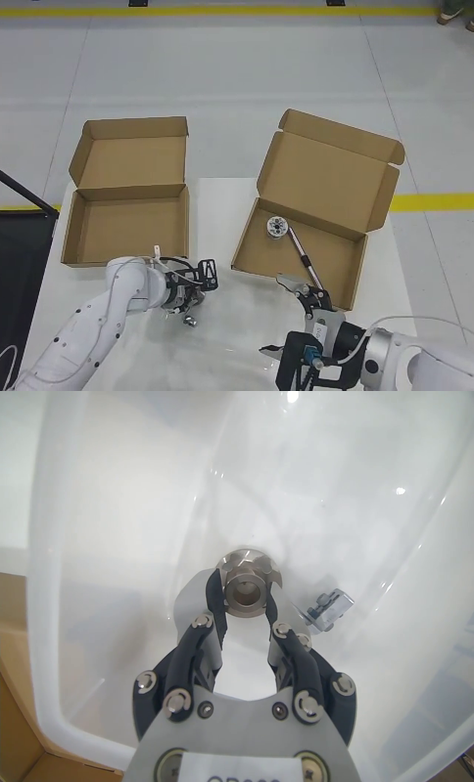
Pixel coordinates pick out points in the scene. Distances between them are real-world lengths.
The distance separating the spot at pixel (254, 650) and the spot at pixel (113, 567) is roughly 0.150 m.
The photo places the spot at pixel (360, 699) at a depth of 0.194 m.
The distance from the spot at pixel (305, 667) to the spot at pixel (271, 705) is 0.022 m.
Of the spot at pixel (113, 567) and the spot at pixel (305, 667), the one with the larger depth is the spot at pixel (113, 567).
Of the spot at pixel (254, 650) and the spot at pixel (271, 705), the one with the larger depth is the spot at pixel (254, 650).
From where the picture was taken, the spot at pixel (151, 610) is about 0.163 m away.
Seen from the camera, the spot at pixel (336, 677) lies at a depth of 0.071 m.
